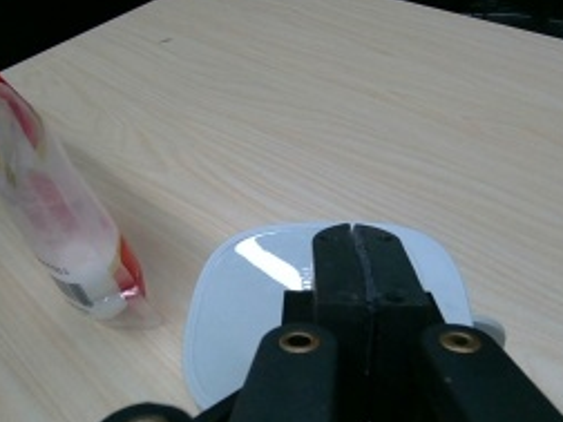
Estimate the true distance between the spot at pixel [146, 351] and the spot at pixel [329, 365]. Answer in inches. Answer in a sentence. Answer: Between the spot at pixel [146, 351] and the spot at pixel [329, 365], the distance is 9.4 in.
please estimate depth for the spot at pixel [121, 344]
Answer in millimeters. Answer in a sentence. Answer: The estimated depth of the spot at pixel [121, 344] from the camera is 285 mm.
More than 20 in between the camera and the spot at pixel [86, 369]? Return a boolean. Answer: False
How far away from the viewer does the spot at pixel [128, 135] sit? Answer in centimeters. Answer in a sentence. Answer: The spot at pixel [128, 135] is at a depth of 43.8 cm.
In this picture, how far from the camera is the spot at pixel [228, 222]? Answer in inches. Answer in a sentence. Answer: Along the camera's viewing axis, the spot at pixel [228, 222] is 13.6 in out.
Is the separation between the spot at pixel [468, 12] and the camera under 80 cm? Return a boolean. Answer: False
